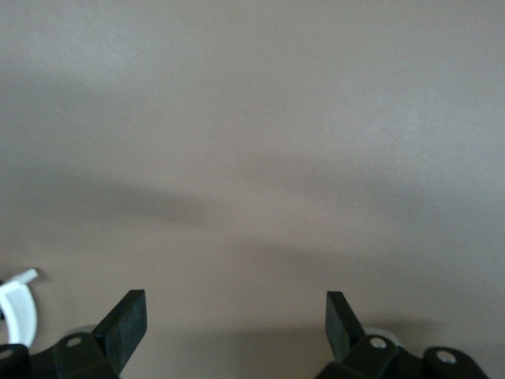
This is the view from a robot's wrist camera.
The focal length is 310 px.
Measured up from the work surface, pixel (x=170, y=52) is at 0.0cm.
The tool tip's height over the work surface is 12.6cm.
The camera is 27.0cm above the work surface.
